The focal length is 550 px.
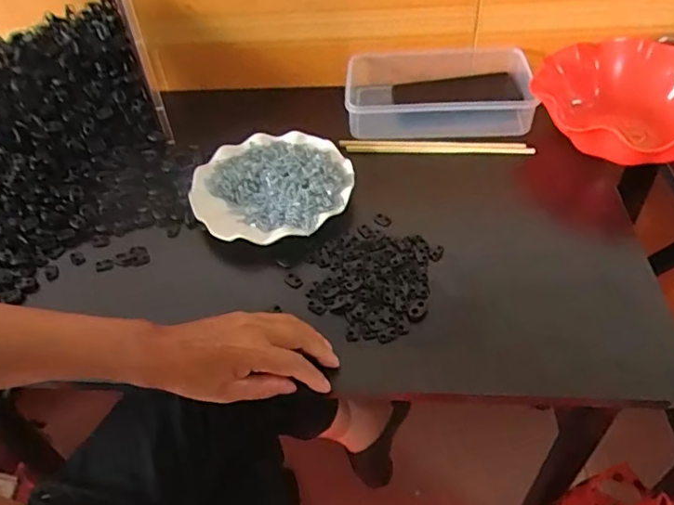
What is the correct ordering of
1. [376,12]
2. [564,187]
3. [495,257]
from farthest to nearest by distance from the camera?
1. [376,12]
2. [564,187]
3. [495,257]

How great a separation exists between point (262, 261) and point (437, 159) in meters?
0.270

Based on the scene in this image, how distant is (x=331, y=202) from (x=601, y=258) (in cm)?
28.0

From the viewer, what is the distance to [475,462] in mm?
1120

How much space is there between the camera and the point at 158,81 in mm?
810

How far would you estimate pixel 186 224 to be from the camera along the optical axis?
2.073 ft

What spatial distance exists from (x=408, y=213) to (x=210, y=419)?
331 millimetres

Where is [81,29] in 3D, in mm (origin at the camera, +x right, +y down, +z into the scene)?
(-335, -293, 714)

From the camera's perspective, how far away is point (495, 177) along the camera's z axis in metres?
0.677

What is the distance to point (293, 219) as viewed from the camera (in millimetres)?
600

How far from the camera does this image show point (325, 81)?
833 millimetres

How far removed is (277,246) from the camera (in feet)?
1.907

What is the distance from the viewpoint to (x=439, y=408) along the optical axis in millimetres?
1164

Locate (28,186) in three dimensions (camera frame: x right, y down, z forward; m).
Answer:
(-0.366, -0.079, 0.643)

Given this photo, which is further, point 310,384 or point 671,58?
point 671,58

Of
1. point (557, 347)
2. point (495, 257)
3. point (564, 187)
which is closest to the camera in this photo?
point (557, 347)

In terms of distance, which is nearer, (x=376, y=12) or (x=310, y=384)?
(x=310, y=384)

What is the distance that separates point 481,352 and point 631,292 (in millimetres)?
155

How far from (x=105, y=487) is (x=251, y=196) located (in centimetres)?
34.2

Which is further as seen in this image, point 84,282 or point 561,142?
point 561,142

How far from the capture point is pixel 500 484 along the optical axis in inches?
42.67

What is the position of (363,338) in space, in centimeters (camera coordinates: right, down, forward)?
(2.5, 7.9, 51.2)

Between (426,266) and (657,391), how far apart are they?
22.3cm
